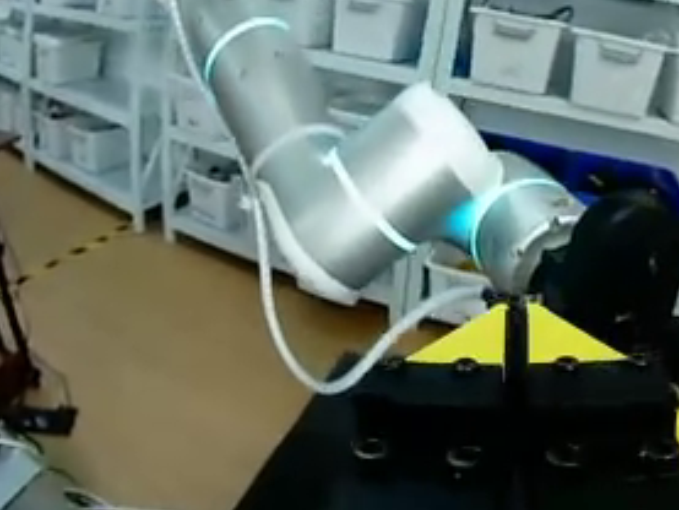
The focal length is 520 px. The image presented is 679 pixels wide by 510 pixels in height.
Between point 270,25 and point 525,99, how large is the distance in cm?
120.0

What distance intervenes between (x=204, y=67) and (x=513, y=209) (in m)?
0.311

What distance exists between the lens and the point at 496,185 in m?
0.390

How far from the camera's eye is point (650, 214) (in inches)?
9.13

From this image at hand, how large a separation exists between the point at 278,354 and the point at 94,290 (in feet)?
2.727

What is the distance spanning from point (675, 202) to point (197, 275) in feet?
6.253

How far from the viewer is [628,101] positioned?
1.272 meters

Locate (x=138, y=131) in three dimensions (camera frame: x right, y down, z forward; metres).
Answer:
(-0.965, -0.493, 2.251)

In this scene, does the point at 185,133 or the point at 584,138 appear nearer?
the point at 584,138

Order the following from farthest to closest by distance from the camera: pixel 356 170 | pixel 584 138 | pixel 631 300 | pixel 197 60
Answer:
pixel 584 138 > pixel 197 60 > pixel 356 170 > pixel 631 300

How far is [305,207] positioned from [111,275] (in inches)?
78.02

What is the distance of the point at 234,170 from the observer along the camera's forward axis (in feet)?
7.748

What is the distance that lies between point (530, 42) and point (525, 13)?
47.0 cm

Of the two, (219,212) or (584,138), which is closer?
(584,138)

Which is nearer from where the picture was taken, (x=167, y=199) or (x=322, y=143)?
(x=322, y=143)

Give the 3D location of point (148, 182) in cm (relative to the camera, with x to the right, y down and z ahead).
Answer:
(-98.5, -29.7, 249.5)

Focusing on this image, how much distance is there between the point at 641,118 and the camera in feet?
4.241

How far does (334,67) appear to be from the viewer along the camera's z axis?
1.709 meters

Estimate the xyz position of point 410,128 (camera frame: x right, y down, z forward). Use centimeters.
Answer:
(5.0, -8.9, 35.6)

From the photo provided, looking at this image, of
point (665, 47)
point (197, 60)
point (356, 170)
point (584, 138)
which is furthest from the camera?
point (584, 138)

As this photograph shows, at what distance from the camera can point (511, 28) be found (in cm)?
133.6

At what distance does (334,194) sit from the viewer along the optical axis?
376 millimetres

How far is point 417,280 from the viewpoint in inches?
73.95
